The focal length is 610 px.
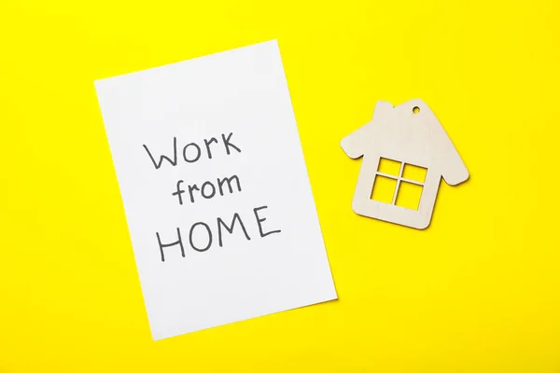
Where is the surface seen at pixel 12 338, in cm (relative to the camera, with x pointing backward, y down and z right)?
(-66, 16, -29)

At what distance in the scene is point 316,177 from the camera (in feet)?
2.15

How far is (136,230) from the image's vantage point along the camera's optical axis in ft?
2.15

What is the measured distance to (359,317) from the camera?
0.66 m

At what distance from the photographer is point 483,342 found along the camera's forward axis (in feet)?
2.16

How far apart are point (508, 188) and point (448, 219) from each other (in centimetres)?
7

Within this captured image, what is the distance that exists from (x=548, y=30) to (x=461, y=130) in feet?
0.47

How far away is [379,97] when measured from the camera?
65cm

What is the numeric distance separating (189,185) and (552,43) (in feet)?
1.37

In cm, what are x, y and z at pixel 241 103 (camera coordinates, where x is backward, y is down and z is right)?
(-66, -9, -4)

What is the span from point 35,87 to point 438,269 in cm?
47

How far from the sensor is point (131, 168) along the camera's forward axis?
0.66 m

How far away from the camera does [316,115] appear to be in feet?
2.15

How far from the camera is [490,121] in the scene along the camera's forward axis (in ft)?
2.15

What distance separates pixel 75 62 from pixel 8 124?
99 millimetres

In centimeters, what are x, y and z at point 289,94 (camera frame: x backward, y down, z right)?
(-66, -10, 1)

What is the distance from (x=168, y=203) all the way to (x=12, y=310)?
206mm

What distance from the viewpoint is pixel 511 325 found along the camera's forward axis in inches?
25.9
